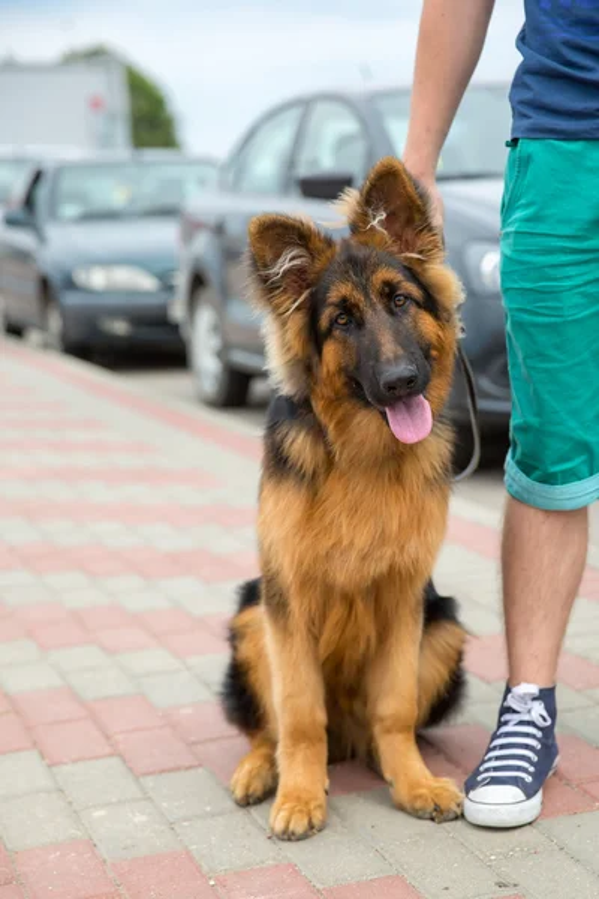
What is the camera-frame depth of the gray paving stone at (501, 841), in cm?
319.1
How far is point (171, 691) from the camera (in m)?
4.340
